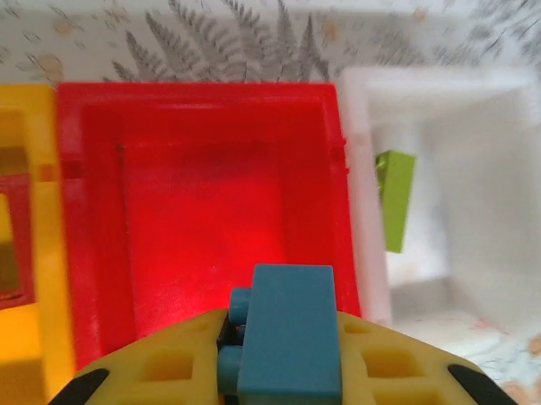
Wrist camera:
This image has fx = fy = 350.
Input: Check whether the distance from the camera to the spot at pixel <508, 257> is below 4 in. True or false?
Output: false
Input: How much distance separates the camera from the red bin at <205, 111>? No need to be exact.
Output: Close to 6 in.
Input: In this picture, how far from the camera is the blue brick at <285, 340>? No need to be exact.
Output: That's 3 in.
Input: Which is nearer to the camera, would you say: the spot at pixel <168, 12> or the spot at pixel <367, 111>?
Output: The spot at pixel <367, 111>, it seems.
Input: the depth at the spot at pixel <381, 194>? No need to be exact.
Output: Estimated at 9 in.
Input: The spot at pixel <516, 156> is less than 3.3 in from camera, true? True or false?
Output: false
